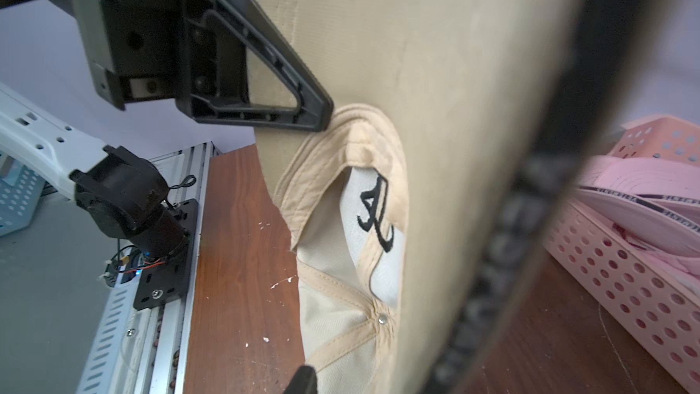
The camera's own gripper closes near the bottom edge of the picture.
> Along the gripper's forward direction, how far do the fingertips have left to the black logo @ (x=376, y=211) (meters)? Roughly is fine.
about 0.06 m
> do i go right to grab the black logo @ (x=376, y=211)? Answer yes or no.
yes
> Up or down, and how much, to bring the fingers in line with the black logo @ (x=376, y=211) in the wrist camera picture (meters)? Roughly is fine.
up: 0.04 m
